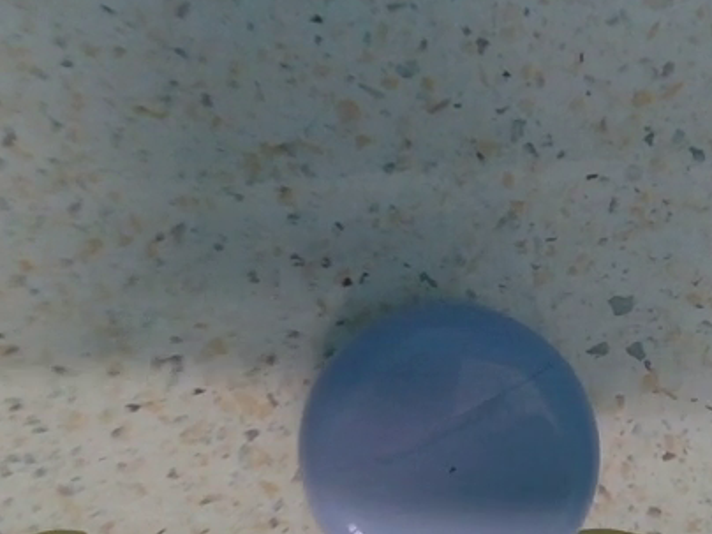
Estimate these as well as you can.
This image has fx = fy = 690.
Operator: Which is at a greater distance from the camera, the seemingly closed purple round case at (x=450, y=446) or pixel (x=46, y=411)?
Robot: pixel (x=46, y=411)
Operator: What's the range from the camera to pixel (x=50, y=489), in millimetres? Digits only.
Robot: 129
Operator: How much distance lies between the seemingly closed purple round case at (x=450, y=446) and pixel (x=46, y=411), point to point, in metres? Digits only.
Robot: 0.078
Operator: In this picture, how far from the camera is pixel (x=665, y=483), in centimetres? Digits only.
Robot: 12.6
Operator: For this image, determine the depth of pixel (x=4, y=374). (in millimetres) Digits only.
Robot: 130
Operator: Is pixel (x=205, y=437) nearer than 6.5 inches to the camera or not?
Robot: Yep
